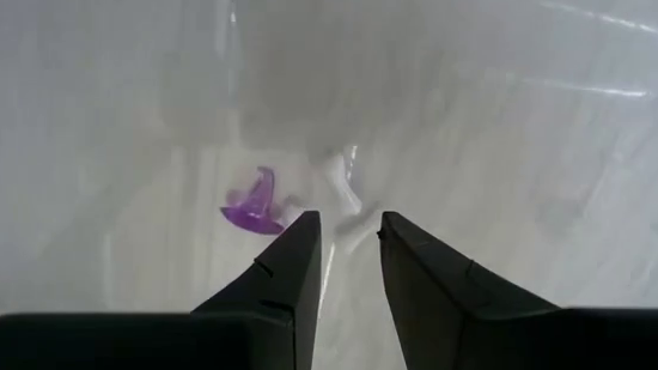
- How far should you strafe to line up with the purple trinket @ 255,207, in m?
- Left by 0.036 metres.
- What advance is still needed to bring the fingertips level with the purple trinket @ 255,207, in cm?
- 3.9 centimetres.
